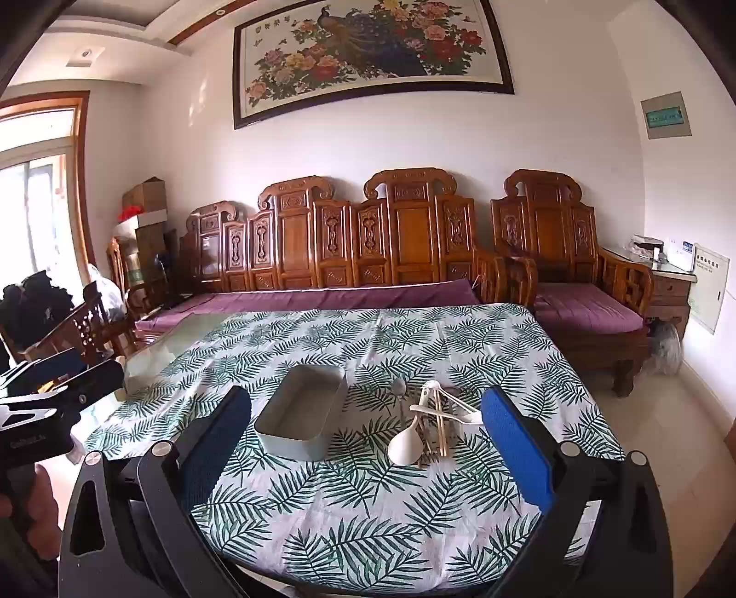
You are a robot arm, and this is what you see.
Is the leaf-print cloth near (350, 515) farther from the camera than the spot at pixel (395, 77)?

No.

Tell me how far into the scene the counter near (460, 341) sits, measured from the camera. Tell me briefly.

It's about 72 centimetres away.

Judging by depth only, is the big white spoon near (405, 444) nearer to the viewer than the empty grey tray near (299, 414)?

Yes.

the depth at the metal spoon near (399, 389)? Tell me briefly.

It's about 55 centimetres away.

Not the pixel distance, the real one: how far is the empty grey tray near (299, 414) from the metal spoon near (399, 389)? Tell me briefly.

20 centimetres

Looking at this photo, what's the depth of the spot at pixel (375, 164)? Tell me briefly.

The spot at pixel (375, 164) sits about 149 centimetres away.

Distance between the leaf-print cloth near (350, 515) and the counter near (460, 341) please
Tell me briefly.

About 53 centimetres.

